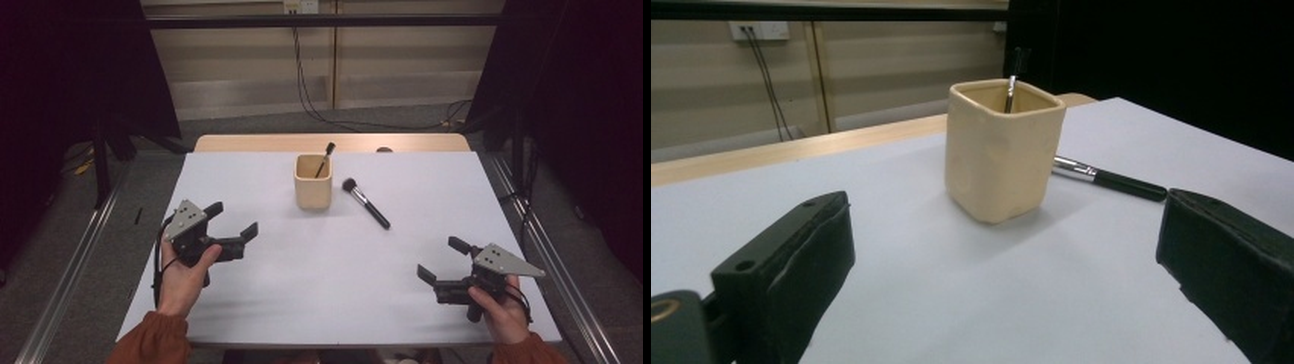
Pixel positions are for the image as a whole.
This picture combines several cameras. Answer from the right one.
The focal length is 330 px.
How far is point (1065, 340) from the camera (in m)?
0.213
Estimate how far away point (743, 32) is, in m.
1.096
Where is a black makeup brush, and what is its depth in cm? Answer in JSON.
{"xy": [1108, 178], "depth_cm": 36.7}
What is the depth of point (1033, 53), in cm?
140.8
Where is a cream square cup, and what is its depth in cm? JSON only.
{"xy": [1003, 149], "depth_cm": 25.1}
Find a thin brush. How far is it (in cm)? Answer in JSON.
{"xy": [1012, 85], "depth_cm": 30.9}
